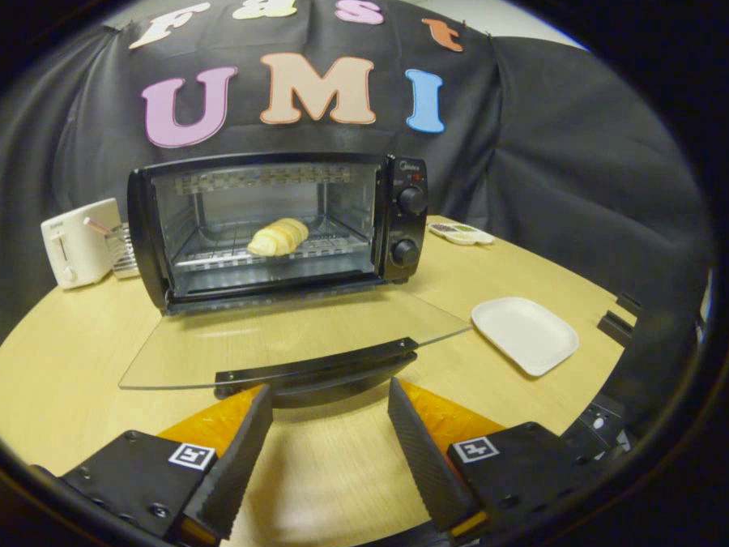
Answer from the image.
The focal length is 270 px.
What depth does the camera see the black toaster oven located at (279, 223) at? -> About 0.294 meters from the camera.
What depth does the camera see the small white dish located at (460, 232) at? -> About 0.667 meters from the camera.
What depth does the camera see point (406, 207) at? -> About 0.317 meters from the camera.
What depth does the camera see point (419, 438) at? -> About 0.088 meters from the camera.
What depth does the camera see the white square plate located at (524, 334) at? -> About 0.282 meters from the camera.
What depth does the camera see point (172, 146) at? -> About 0.515 meters from the camera.
